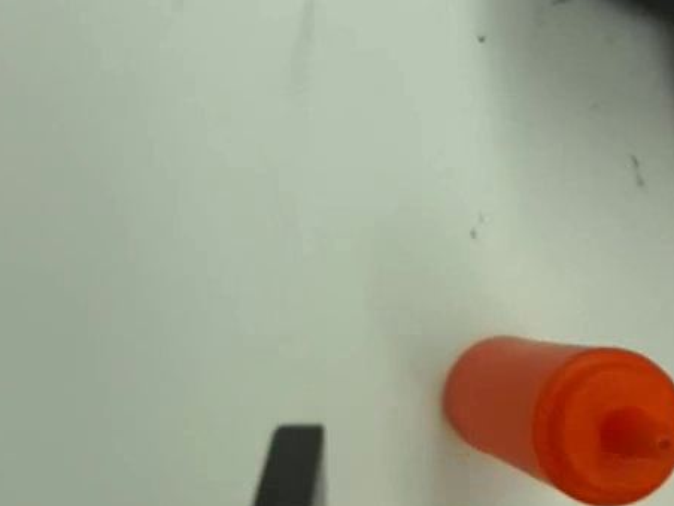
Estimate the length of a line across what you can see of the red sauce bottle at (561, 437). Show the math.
Real span ≈ 3.2 cm
Endpoints: (556, 489), (570, 346)
Span in the image = √((570 − 556)² + (489 − 346)²) = 144 px
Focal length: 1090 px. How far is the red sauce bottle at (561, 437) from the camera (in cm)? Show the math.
Distance = focal length × real span ÷ span in the image = 1090 × 3.2 ÷ 144 = 24.2 cm
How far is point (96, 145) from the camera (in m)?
0.307
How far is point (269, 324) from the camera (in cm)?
31.3
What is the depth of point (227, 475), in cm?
31.0
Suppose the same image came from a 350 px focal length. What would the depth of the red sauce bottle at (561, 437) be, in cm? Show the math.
Distance = focal length × real span ÷ span in the image = 350 × 3.2 ÷ 144 = 7.8 cm
